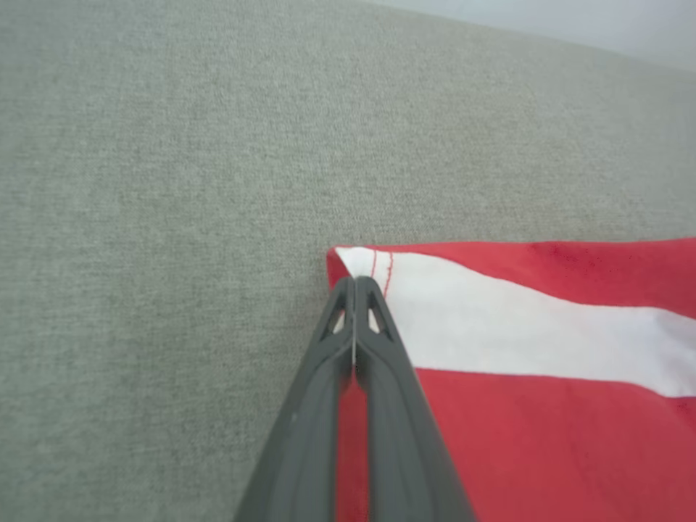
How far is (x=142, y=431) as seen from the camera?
0.097 metres

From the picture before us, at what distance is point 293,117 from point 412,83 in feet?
0.231

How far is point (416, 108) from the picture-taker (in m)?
0.172

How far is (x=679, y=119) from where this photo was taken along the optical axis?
240 mm

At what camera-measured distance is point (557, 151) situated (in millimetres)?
184

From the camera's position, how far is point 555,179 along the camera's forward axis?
0.174 metres

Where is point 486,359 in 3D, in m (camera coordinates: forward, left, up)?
(0.123, -0.047, -0.034)

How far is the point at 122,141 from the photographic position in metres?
0.129

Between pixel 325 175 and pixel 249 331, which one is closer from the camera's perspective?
pixel 249 331

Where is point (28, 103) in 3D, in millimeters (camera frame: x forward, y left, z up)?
(128, 121, 60)

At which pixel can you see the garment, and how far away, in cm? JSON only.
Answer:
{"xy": [576, 362], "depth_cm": 13.0}

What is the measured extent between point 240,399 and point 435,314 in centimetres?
6.8

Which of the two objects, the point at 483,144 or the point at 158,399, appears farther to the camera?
the point at 483,144

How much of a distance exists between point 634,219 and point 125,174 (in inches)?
9.05

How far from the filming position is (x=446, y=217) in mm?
147

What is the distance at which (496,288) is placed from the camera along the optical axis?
0.436 feet

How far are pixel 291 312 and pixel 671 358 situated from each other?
0.496 feet
